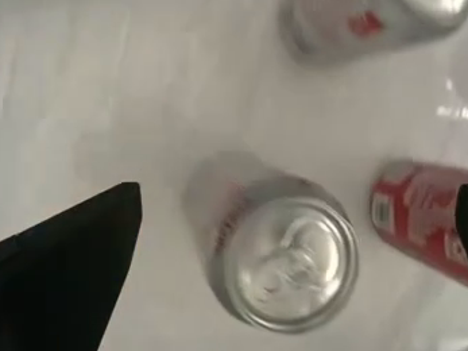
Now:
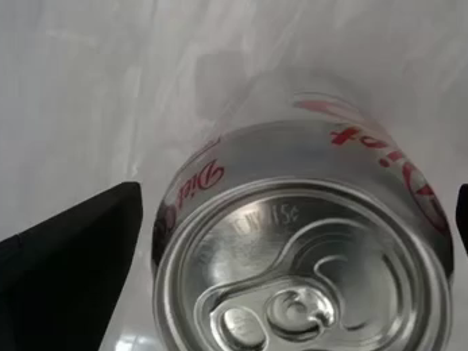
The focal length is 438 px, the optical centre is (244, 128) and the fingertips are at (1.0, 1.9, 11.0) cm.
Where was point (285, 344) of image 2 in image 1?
[291, 284]
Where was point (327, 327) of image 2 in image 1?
[311, 271]
